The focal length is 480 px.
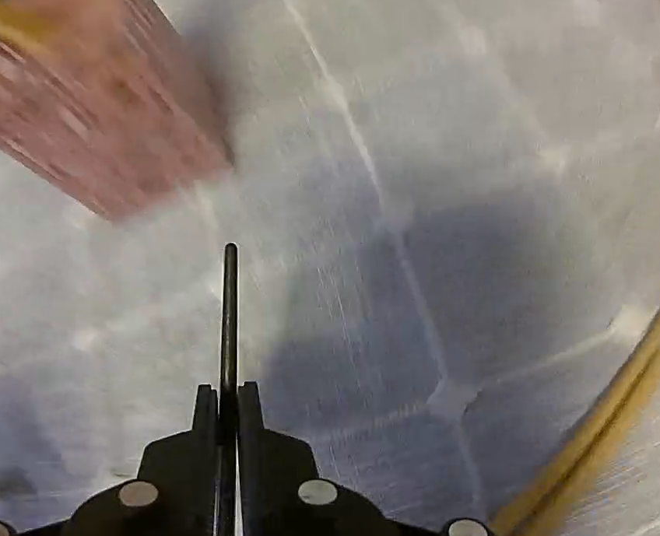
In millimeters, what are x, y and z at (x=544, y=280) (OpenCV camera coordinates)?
(80, 4, 165)

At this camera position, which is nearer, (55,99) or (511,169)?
(55,99)

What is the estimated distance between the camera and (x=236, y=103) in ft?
0.748

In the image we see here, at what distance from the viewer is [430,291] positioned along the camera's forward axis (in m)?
0.175

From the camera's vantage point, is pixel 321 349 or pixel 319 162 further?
pixel 319 162

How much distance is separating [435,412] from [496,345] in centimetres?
3.2

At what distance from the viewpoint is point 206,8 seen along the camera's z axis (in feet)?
0.855

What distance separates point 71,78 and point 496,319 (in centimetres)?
17.2

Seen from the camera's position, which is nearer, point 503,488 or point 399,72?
point 503,488

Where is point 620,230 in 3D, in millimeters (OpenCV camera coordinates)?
(115, -15, 162)

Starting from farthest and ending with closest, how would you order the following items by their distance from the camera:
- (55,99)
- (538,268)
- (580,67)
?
(580,67) > (538,268) > (55,99)

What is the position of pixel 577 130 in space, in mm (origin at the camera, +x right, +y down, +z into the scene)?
(108, -58, 180)

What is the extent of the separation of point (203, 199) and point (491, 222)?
126mm

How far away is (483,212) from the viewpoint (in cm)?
18.0

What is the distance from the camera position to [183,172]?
20.8 cm

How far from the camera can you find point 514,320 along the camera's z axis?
16.4 centimetres

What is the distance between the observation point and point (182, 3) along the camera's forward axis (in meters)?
0.269

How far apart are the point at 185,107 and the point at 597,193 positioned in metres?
0.168

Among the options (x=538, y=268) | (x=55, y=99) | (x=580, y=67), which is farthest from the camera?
(x=580, y=67)

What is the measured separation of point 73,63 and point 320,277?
0.396ft

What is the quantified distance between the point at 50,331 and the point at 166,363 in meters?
0.074

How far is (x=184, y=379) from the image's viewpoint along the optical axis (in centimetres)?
18.5

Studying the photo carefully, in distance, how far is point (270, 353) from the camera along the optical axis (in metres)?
0.181
